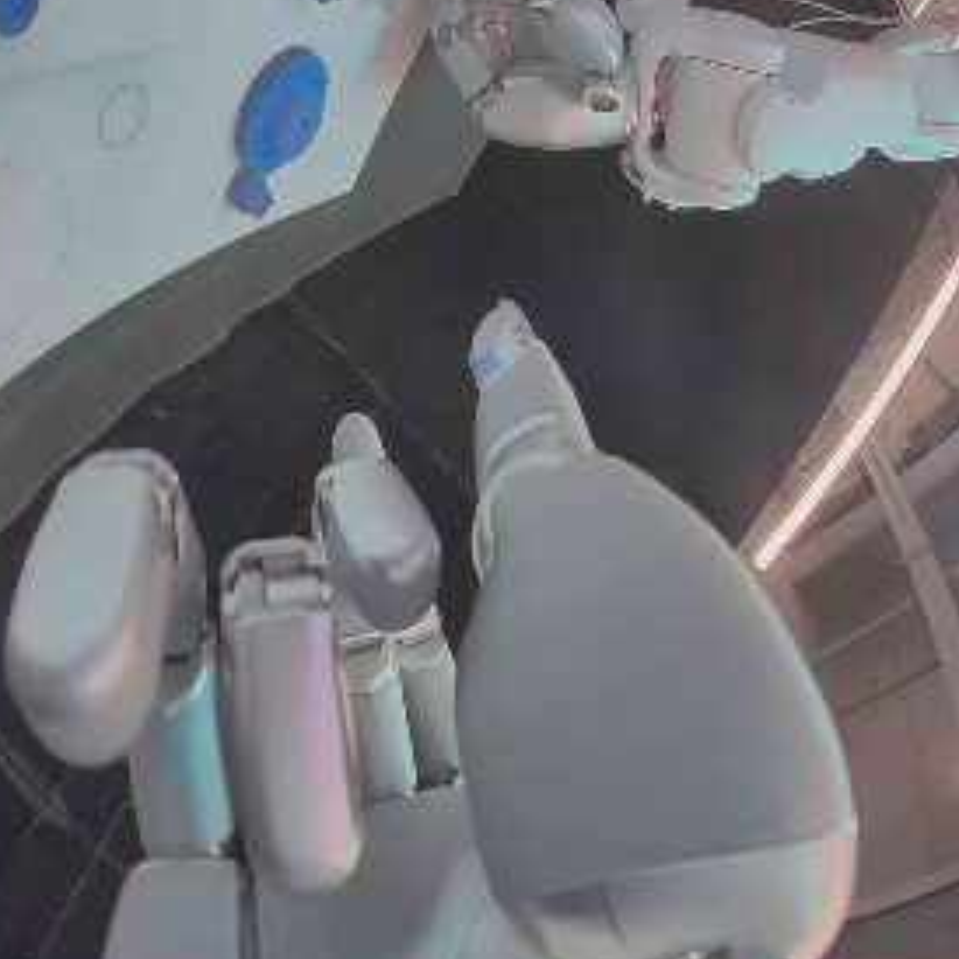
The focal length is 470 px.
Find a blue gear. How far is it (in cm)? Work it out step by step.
Position in the image: (278, 110)
Edges: (253, 169), (311, 53)
Apparent span = sqrt((311 - 253)^2 + (169 - 53)^2) = 130 px
True span: about 5.9 cm
Distance from the camera = focal length * true span / apparent span = 470 * 5.9 / 130 = 21.3 cm
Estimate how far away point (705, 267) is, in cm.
92.8
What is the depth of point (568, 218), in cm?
88.3
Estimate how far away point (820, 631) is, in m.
2.403
